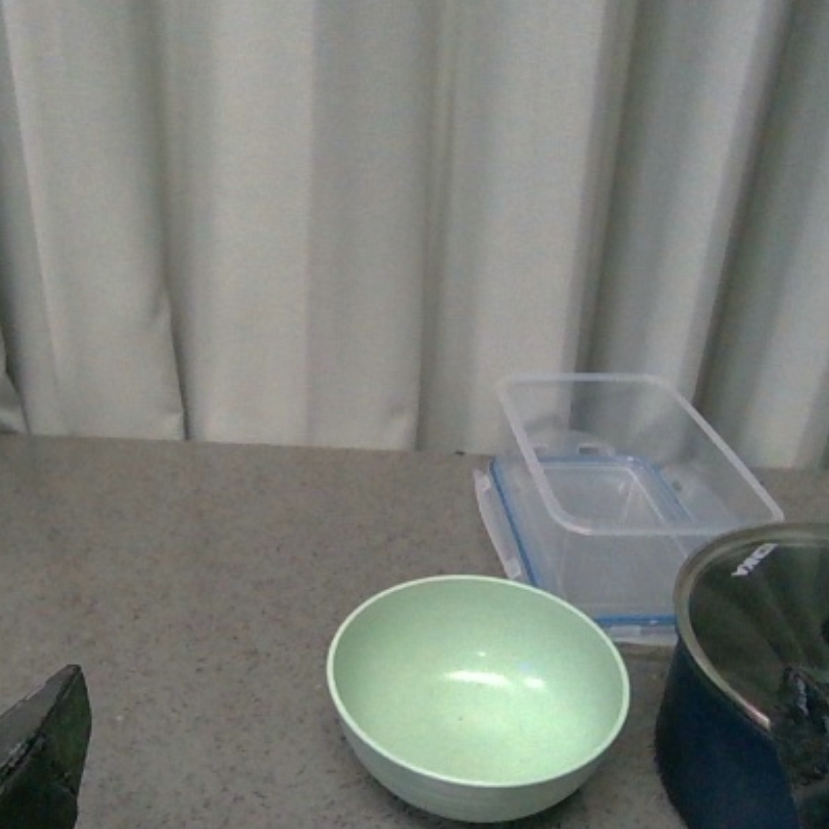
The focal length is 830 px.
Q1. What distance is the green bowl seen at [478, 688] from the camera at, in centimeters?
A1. around 43.0 cm

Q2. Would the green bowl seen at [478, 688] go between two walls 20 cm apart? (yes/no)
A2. yes

